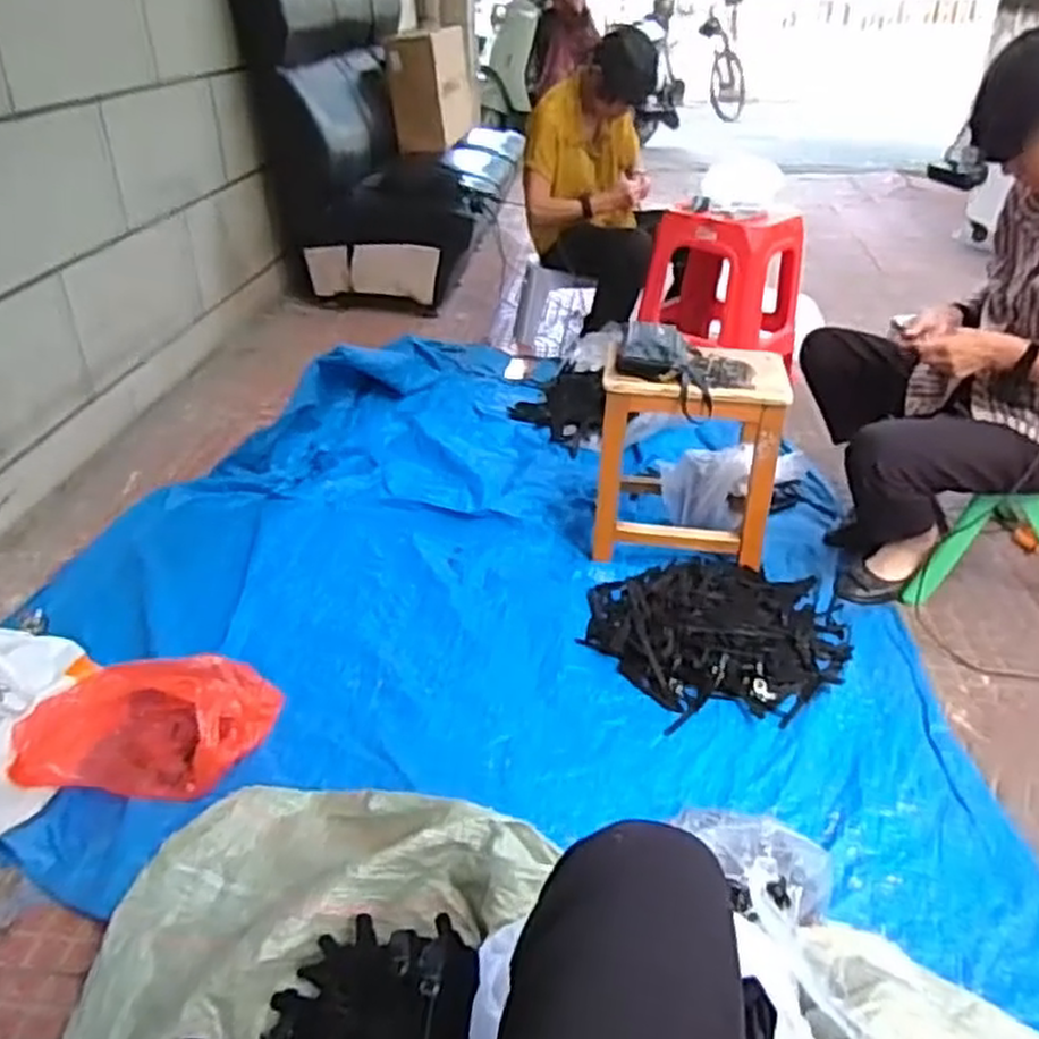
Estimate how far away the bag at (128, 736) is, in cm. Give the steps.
Edges: (14, 726), (274, 726)
Physical size ≈ 36.3 cm
Size in the image = 274 - 14 = 260 px
Focal length ≈ 880 px
Depth = focal length × physical size / size in the image = 880 × 36.3 / 260 = 122.9 cm
